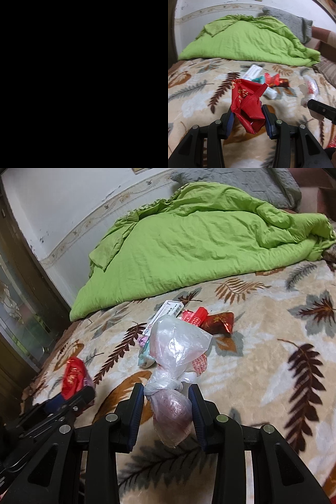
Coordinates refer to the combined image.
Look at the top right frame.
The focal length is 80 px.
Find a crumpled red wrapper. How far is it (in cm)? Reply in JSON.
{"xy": [248, 102], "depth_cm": 10.3}
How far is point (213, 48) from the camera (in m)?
0.469
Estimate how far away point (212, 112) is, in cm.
19.1
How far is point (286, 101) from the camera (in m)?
0.254
